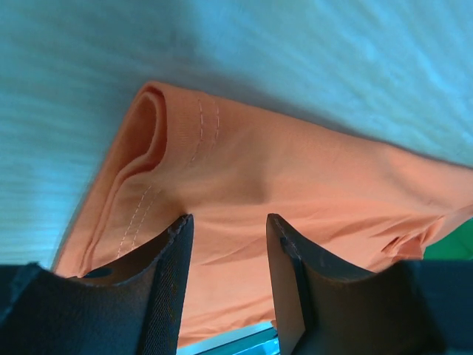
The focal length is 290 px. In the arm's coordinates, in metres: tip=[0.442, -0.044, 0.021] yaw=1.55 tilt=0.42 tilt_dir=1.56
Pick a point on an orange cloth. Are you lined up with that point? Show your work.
Orange cloth: at (222, 160)
Going straight down, the gripper lands at: (226, 206)
Offset right in the image ≈ -0.002 m
Offset up in the image ≈ 0.037 m
Image right, in the arm's axes = (cos(yaw), sin(yaw)) = (cos(1.55), sin(1.55)) = (0.021, 1.000)
Image up, in the arm's axes = (-sin(yaw), cos(yaw)) = (-1.000, 0.021)
Move = offset right × image right + offset up × image up = -0.002 × (0.021, 1.000) + 0.037 × (-1.000, 0.021) = (-0.037, -0.001) m
Goal = tip + move = (0.442, -0.044) + (-0.037, -0.001) = (0.405, -0.045) m
Distance to move = √((-0.037)² + (-0.001)²) = 0.037 m
Lined up (within 0.02 m)? 0.037 ≥ 0.02, so no
